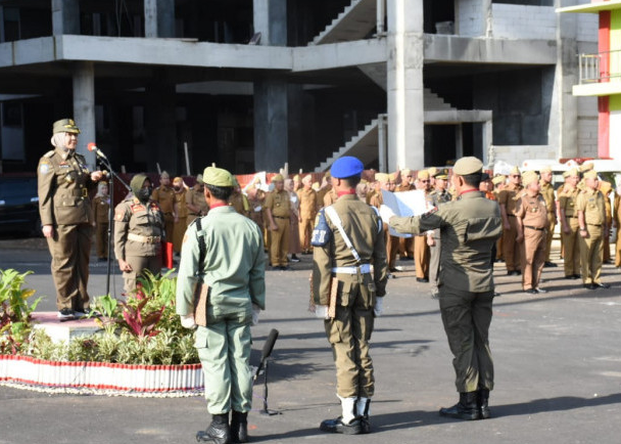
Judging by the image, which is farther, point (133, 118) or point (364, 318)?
point (133, 118)

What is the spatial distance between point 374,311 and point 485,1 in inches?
1136

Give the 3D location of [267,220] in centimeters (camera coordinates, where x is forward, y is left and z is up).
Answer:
(2204, 90, 3)

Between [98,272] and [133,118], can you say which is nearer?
[98,272]

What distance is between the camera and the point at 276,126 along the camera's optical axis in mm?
38732

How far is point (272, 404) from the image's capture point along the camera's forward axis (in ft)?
29.2

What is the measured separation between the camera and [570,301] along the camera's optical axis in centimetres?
1624

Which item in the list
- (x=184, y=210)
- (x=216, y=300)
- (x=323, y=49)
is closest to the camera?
(x=216, y=300)

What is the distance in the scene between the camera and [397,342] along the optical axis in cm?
1219

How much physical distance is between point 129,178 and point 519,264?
1655cm

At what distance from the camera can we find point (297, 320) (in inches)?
544

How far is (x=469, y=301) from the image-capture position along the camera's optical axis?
335 inches

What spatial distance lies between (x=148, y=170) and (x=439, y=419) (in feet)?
134

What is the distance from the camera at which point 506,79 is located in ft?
131

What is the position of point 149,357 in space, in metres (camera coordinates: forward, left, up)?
(9.17, 1.39, -1.17)

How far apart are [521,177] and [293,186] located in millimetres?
5828

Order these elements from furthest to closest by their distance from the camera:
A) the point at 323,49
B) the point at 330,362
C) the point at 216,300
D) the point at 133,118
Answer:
the point at 133,118
the point at 323,49
the point at 330,362
the point at 216,300

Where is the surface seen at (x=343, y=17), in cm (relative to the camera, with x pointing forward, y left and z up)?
(3725, -116, 712)

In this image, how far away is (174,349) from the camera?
30.5 feet

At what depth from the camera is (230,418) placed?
8082 millimetres

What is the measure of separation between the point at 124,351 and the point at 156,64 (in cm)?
2844

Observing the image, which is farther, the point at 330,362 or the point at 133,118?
the point at 133,118

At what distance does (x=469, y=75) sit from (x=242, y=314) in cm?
3626
